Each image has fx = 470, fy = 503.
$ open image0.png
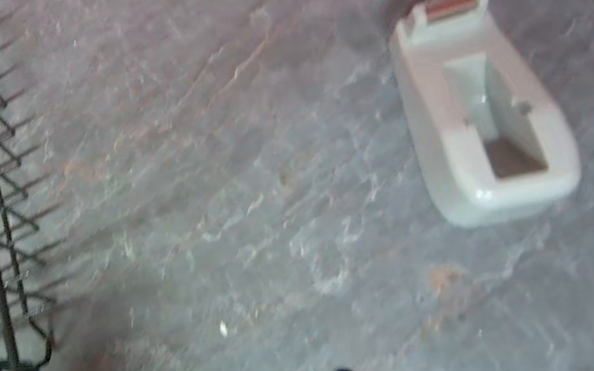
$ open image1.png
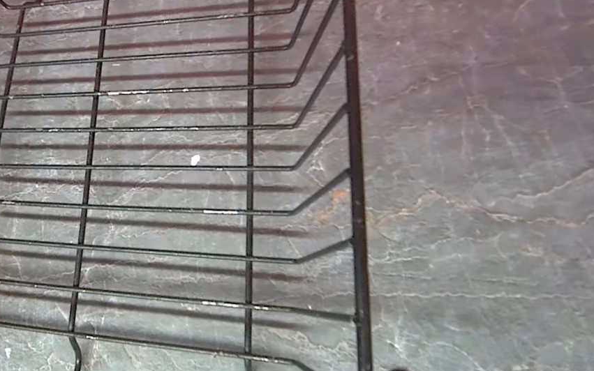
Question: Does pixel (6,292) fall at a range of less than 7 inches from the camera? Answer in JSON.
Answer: {"value": false}

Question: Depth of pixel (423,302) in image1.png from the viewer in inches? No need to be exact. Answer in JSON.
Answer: {"value_in": 12}

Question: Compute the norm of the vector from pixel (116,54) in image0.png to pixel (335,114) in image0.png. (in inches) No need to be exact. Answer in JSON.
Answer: {"value_in": 7}

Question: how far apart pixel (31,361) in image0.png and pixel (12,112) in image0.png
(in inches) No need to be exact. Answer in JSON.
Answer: {"value_in": 7}

